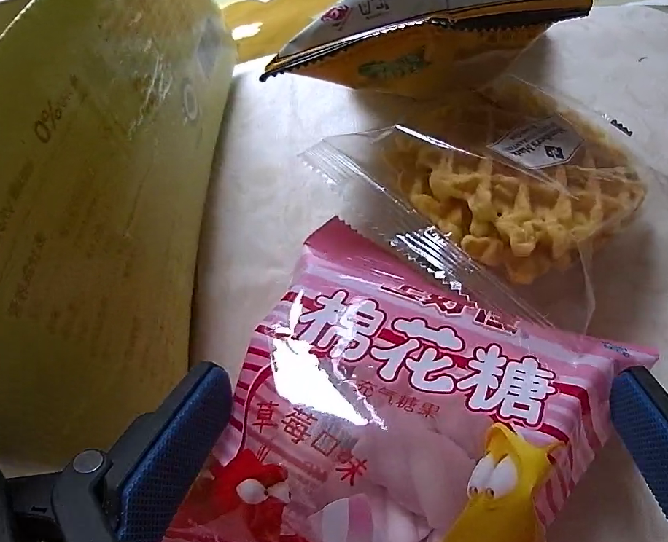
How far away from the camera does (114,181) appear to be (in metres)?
0.127

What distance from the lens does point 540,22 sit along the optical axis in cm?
12.8

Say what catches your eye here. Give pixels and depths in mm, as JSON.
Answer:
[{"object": "waffle pack", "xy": [496, 187], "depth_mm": 121}, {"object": "pink marshmallow bag", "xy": [415, 471], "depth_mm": 81}, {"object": "green box", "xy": [44, 201], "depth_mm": 96}]

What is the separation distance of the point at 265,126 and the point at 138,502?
0.586 feet

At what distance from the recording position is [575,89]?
6.83 inches

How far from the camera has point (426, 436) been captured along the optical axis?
84 mm

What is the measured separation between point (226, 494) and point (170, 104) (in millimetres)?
141

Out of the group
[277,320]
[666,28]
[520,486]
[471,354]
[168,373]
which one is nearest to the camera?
[520,486]

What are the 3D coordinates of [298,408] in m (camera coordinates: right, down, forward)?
(-0.009, 0.030, 0.097)

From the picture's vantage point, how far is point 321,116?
0.663 feet

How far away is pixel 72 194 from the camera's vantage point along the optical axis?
10.7cm

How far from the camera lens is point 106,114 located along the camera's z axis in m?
0.122

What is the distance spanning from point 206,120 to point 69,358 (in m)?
0.131

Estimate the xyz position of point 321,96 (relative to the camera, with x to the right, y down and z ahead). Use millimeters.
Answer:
(-8, -85, 210)

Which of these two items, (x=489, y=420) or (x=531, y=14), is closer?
(x=489, y=420)

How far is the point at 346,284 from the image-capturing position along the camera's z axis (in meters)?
0.114

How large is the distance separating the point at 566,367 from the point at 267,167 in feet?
0.495

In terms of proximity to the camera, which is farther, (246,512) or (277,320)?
(277,320)
